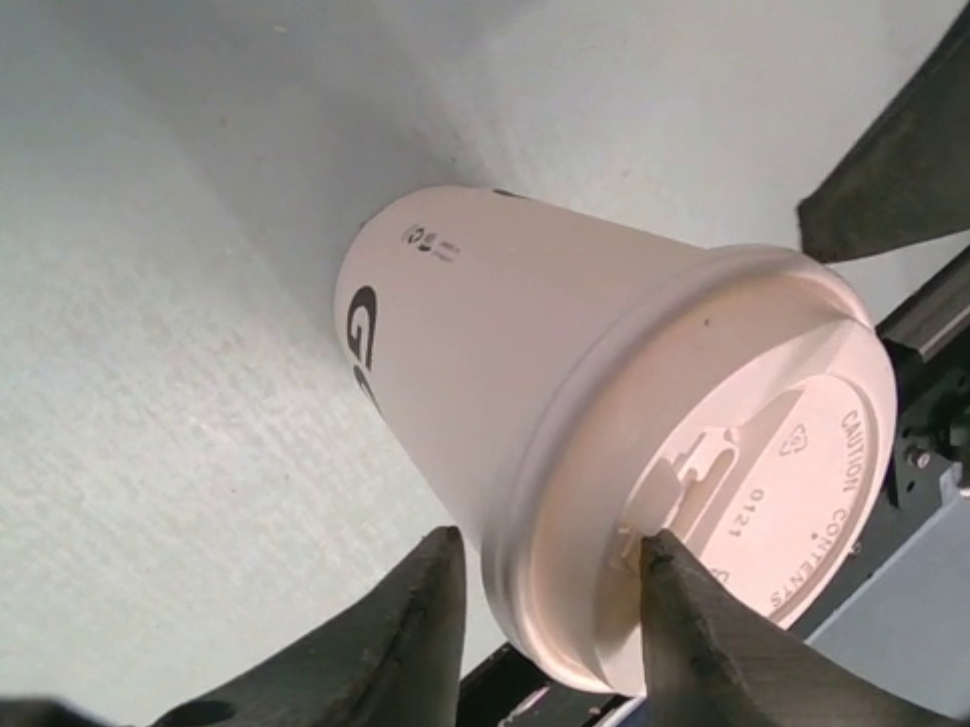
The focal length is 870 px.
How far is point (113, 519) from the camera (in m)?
0.210
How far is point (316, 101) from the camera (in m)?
0.193
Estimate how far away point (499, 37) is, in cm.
21.1
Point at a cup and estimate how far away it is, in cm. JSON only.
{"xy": [627, 382], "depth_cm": 12.7}
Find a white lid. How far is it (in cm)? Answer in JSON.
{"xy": [728, 442], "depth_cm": 13.6}
